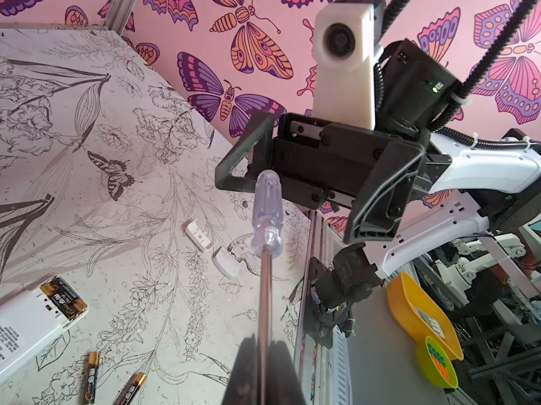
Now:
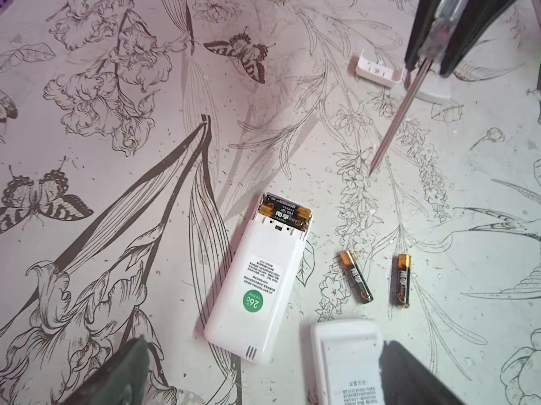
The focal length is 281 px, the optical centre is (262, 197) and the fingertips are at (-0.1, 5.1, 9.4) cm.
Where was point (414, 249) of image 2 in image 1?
[154, 374]
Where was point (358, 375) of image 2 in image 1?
out of view
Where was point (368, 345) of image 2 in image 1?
out of view
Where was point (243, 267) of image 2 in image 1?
out of view
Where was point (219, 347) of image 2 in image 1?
out of view
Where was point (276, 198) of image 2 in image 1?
[63, 284]
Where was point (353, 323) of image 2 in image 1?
out of view
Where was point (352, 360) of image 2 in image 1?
out of view
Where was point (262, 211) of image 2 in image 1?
[44, 288]
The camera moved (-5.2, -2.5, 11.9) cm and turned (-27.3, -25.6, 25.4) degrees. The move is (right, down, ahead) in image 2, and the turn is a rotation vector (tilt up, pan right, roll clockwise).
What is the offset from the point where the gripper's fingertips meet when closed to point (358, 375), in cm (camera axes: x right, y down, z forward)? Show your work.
Same point in image 1: out of view, so can't triangulate
Depth ≈ 20.5 cm
Right of the camera ≈ 7.1 cm
Down from the camera ≈ 12.2 cm
From the fingertips = (right, down, depth) − fingertips = (7.1, 12.2, 20.5) − (-0.1, 5.1, 9.4) = (7.2, 7.1, 11.1) cm
Would closing now pinch that exact spot? no
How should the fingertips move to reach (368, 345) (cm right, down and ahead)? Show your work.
Same point in image 1: out of view, so can't triangulate
Depth ≈ 21.3 cm
Right of the camera ≈ 8.1 cm
Down from the camera ≈ 10.6 cm
From the fingertips = (right, down, depth) − fingertips = (8.1, 10.6, 21.3) − (-0.1, 5.1, 9.4) = (8.2, 5.5, 11.9) cm
Would closing now pinch that exact spot? no
